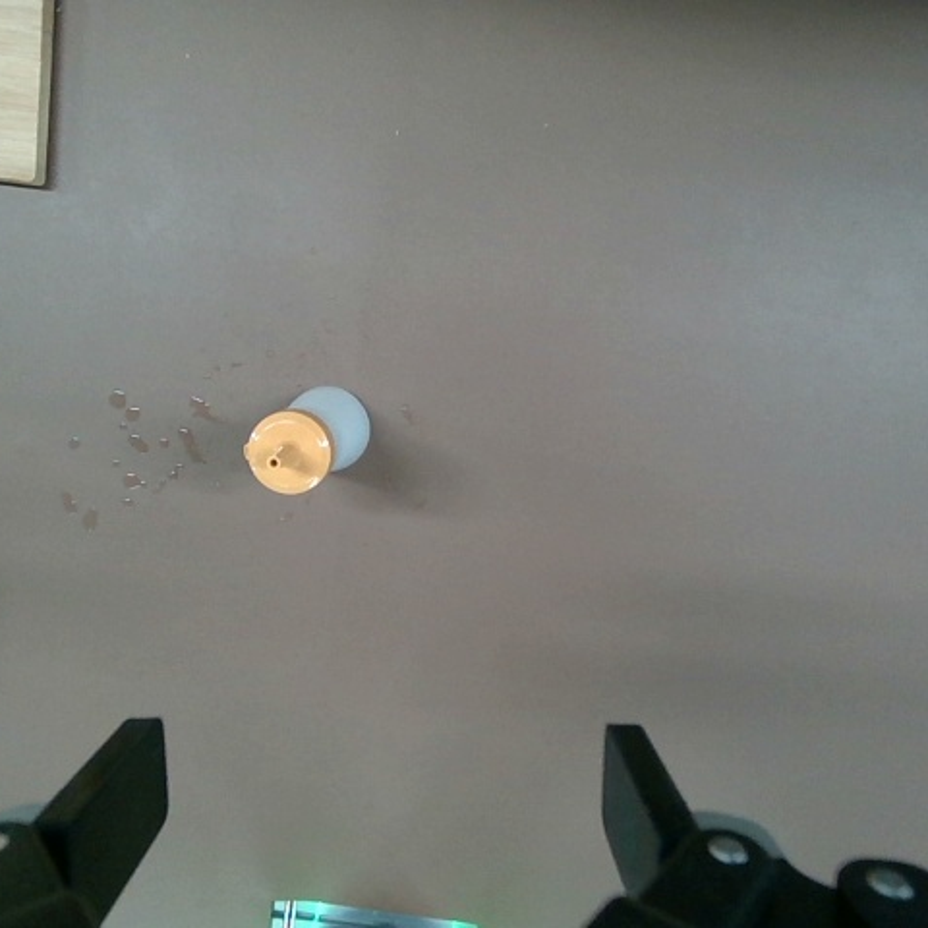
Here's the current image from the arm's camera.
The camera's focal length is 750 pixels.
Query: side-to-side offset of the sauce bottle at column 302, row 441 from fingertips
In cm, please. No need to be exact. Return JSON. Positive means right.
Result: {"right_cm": -7}
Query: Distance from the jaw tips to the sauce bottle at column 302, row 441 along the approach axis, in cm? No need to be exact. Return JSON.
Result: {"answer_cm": 31}
